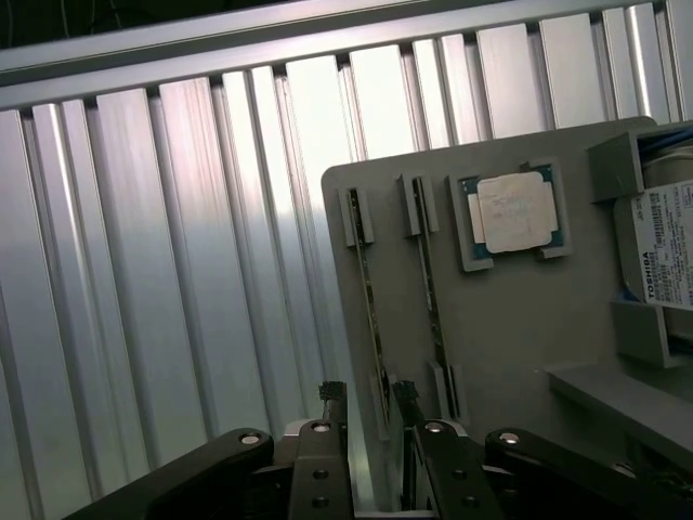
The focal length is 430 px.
Operator: Distance of the square silver CPU at 514,210 relative to the upright hard drive at 663,245? Roughly is fine.
Robot: Just about 7 cm.
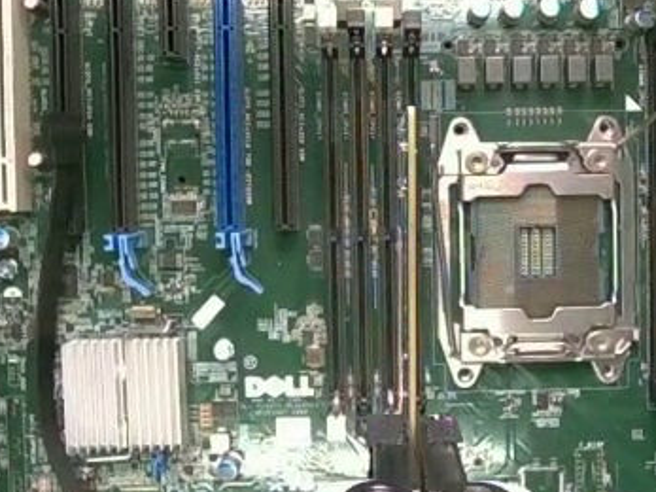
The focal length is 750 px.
Operator: Distance of point 382,256 relative to point 55,438? Roughly is fine.
Robot: Just about 14 cm.
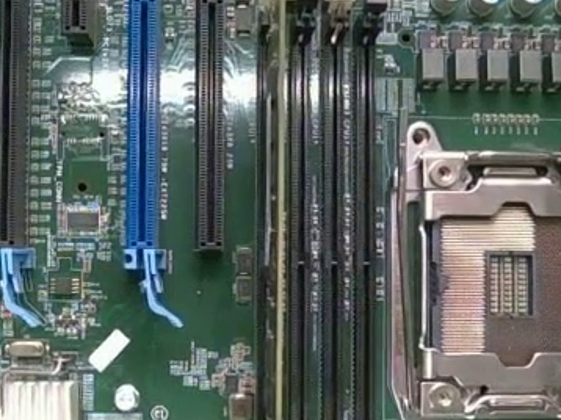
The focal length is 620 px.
Operator: Distance of the ram at 278,210 relative to point 271,401? Roughly is fine.
Robot: Just about 6 cm.
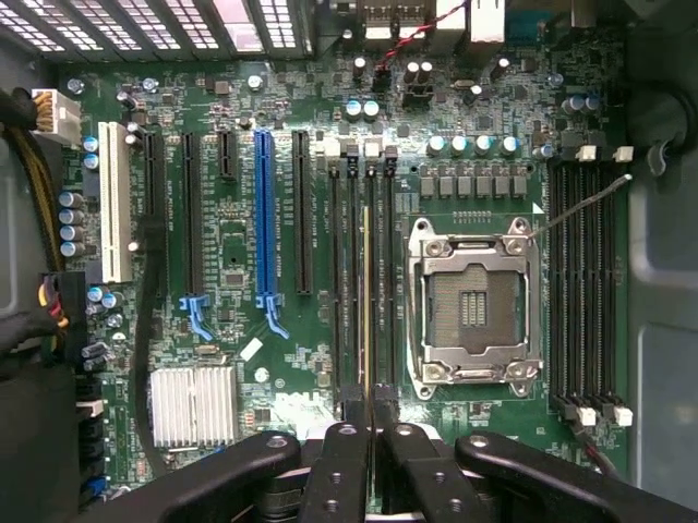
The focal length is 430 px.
Operator: Distance of the motherboard at 235,234 relative to the ram at 366,294? Roughly is fine.
Robot: Just about 8 cm.
